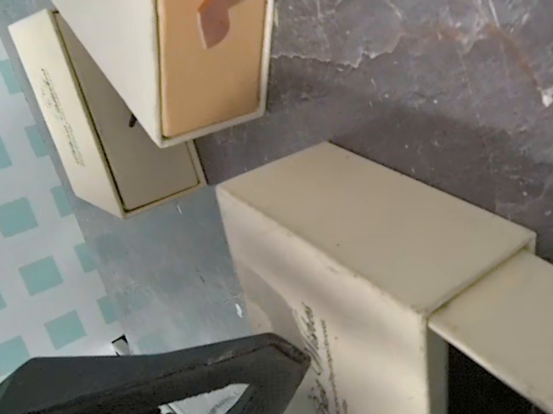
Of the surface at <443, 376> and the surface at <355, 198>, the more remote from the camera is the surface at <355, 198>.
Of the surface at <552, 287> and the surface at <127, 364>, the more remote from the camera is the surface at <127, 364>.
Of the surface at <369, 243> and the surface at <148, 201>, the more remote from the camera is the surface at <148, 201>.
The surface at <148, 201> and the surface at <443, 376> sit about 17.8 cm from each other.
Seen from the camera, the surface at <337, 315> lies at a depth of 13.1 cm.
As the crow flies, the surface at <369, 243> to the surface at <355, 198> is 2.1 cm.
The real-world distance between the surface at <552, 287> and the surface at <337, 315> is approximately 4.9 cm.
